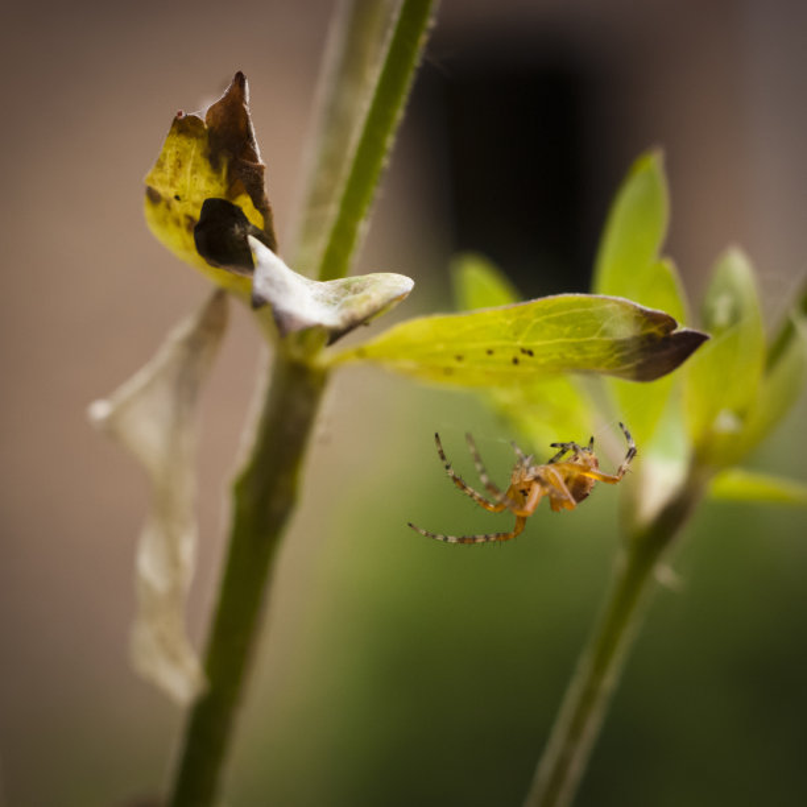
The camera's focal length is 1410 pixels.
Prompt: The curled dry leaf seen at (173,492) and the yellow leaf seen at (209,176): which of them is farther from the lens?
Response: The curled dry leaf.

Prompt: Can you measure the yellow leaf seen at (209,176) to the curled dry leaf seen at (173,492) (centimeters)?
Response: Around 3.8 centimeters.

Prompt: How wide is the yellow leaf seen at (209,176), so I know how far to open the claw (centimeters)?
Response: Around 0.8 centimeters.

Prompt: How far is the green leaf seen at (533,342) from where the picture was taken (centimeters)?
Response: Around 11.3 centimeters.

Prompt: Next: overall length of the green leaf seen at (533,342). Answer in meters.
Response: Around 0.030 meters.

